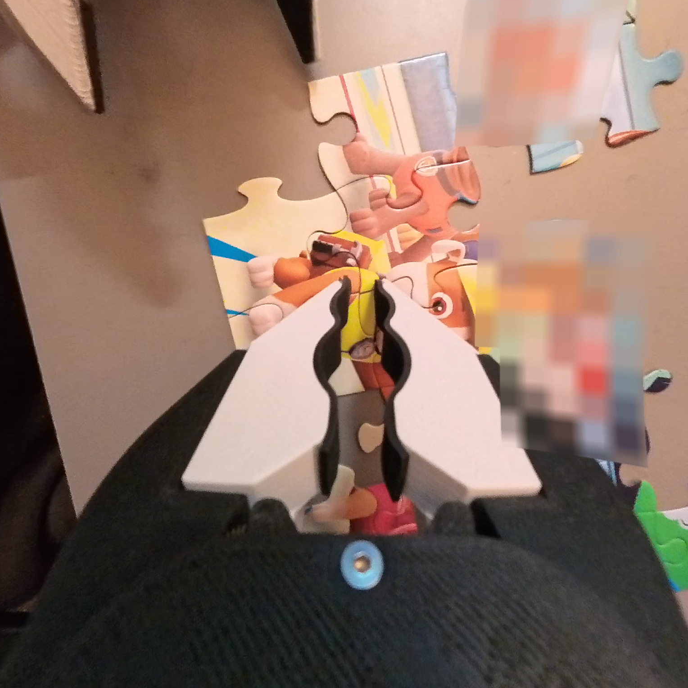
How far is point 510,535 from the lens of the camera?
0.191 feet

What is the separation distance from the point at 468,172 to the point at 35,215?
18.2 cm

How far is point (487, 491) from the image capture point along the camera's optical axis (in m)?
0.06

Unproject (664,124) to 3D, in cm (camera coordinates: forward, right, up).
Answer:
(13.9, 13.7, 9.4)

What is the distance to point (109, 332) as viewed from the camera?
6.40 inches

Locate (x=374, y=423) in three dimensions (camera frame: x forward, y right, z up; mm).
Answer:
(169, 15, -35)

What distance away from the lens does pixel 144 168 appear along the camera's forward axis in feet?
0.49

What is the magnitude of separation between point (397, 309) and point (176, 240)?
10.3cm

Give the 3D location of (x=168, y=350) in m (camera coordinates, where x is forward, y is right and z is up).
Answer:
(0.164, -0.076, -0.002)

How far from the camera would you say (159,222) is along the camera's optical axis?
153 mm

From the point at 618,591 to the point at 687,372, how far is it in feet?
0.54

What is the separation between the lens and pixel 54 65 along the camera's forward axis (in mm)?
81

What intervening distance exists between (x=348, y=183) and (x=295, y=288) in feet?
0.17

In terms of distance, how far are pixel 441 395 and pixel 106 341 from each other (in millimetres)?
149

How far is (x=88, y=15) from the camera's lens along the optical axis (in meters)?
0.08

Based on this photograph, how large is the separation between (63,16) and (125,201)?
3.26 inches

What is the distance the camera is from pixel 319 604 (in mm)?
49

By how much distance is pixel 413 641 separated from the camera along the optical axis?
0.151 feet
